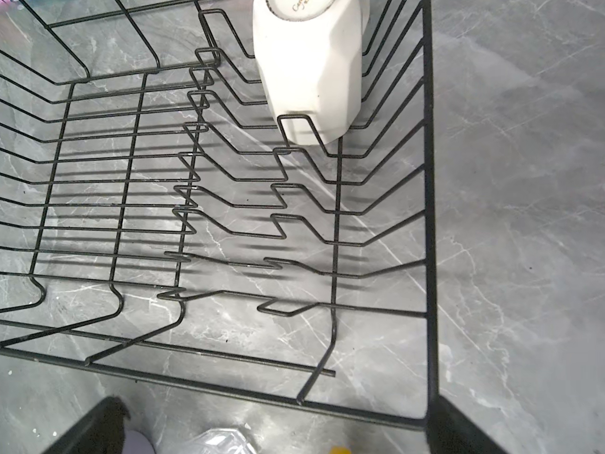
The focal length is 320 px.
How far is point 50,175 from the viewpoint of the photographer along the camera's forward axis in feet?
1.175

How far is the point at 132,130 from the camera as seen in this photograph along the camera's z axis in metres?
0.367

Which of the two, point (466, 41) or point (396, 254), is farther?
point (466, 41)

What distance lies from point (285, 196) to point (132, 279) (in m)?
0.187

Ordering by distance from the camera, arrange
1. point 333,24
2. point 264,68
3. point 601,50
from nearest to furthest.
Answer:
point 333,24 < point 264,68 < point 601,50

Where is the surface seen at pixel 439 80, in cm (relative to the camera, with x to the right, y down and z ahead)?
(12.7, -13.0, 31.6)

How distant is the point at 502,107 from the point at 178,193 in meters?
0.317

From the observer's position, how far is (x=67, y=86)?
1.328ft

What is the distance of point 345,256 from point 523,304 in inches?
5.44

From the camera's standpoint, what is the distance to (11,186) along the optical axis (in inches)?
15.14

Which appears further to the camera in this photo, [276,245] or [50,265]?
[50,265]

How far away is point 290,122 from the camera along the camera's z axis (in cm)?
25.2

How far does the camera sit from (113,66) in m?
0.395

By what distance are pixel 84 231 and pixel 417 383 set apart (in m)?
0.377

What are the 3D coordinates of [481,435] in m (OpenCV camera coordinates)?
(0.044, 0.049, 0.084)

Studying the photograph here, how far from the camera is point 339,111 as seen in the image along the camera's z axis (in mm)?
251

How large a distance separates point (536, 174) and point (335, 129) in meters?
0.169

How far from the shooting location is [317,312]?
0.287m

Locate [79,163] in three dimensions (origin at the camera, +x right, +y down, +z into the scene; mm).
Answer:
(-281, -75, 371)

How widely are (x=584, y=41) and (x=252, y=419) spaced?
42.6 centimetres

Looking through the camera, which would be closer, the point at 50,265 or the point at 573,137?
the point at 573,137

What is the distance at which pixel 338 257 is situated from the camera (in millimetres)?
295

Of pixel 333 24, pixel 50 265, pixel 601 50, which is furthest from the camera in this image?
pixel 50 265
